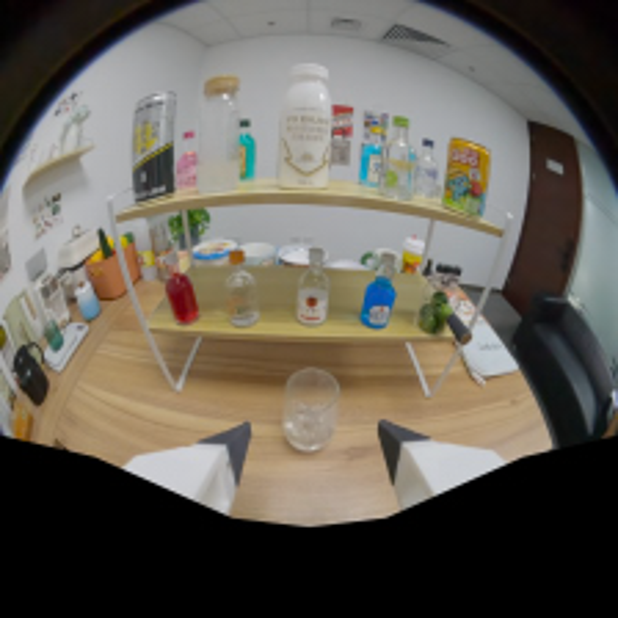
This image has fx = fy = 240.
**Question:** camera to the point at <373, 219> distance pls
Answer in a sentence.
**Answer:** The point at <373, 219> sits 77.5 in from the camera.

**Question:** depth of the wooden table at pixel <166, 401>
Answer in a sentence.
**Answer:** The distance from the camera to the wooden table at pixel <166, 401> comes out to 14.3 in.

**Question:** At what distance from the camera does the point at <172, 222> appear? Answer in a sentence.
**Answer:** Looking through the camera, the point at <172, 222> is about 49.1 in away.

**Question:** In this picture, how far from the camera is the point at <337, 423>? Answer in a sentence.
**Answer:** The z-distance from the camera to the point at <337, 423> is 14.3 in.

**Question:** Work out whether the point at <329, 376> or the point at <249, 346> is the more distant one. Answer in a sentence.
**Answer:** When the point at <329, 376> and the point at <249, 346> are compared by camera distance, the farther is the point at <249, 346>.

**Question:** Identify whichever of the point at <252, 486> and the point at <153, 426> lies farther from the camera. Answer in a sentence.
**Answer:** Comparing the point at <252, 486> with the point at <153, 426>, the object at greater depth is the point at <153, 426>.

